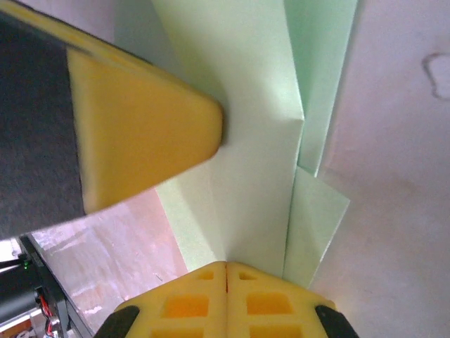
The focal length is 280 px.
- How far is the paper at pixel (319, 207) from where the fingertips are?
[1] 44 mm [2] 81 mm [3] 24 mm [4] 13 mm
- 1
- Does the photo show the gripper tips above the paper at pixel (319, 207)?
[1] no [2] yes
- 1
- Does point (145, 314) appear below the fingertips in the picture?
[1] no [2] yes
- 2
